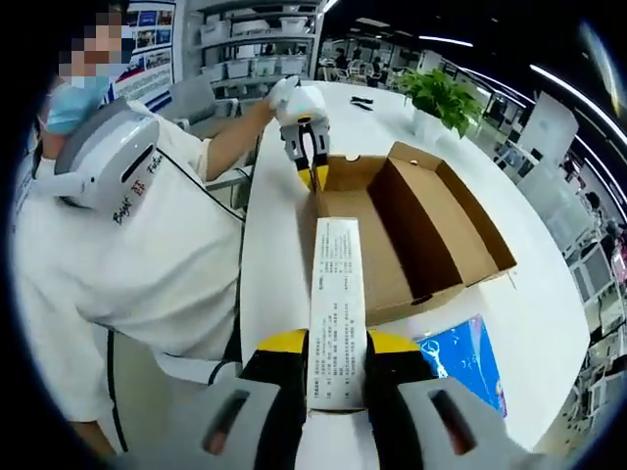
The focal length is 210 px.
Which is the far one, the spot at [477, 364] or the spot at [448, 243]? the spot at [448, 243]
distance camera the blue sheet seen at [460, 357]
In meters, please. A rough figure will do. 0.14m
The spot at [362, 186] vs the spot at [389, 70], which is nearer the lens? the spot at [362, 186]
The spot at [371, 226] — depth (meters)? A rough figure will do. 0.39m
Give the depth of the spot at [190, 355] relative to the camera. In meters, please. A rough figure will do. 0.28m
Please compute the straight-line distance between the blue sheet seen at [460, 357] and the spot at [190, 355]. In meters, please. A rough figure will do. 0.43m
